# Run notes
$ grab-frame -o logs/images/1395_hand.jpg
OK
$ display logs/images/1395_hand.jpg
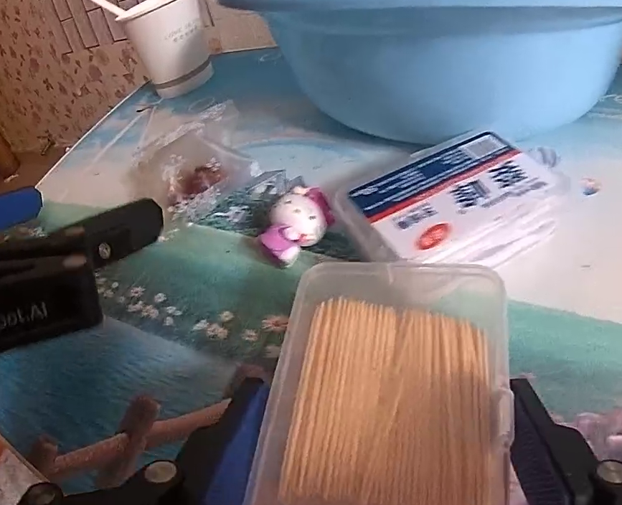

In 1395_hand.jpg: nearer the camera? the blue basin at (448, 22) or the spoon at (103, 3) The blue basin
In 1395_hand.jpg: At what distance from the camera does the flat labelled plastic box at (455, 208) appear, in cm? 14.3 cm
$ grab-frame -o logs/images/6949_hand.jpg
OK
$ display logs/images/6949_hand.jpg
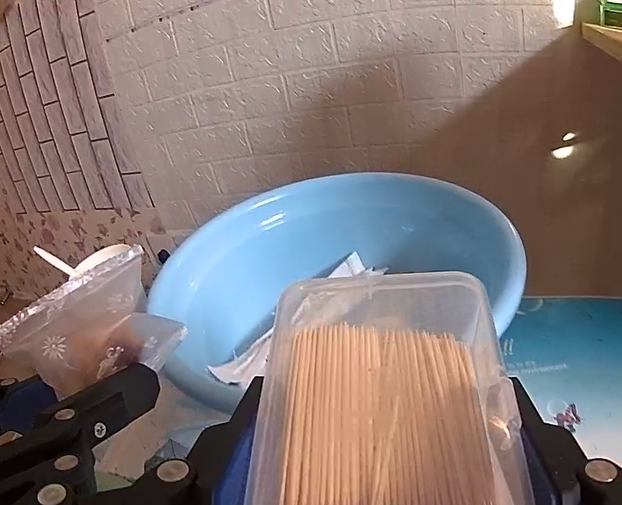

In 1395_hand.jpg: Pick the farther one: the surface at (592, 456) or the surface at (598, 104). The surface at (598, 104)
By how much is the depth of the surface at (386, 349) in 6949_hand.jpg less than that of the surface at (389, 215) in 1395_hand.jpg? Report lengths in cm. 3.6 cm
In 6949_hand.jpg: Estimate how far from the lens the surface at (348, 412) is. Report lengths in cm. 9.9 cm
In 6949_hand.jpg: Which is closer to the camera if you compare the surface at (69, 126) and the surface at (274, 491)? The surface at (274, 491)
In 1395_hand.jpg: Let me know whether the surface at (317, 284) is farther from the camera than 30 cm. No
